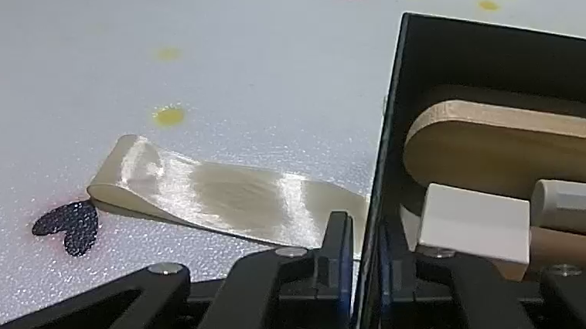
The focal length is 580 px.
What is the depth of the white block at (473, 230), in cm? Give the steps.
Physical span ≈ 3.9 cm
Endpoints: (421, 221), (529, 241)
Span in the image = √((529 − 421)² + (241 − 221)²) = 110 px
Depth = focal length × physical span / span in the image = 580 × 3.9 / 110 = 20.6 cm
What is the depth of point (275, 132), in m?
0.26
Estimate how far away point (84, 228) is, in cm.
20.4
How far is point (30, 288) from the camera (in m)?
0.18
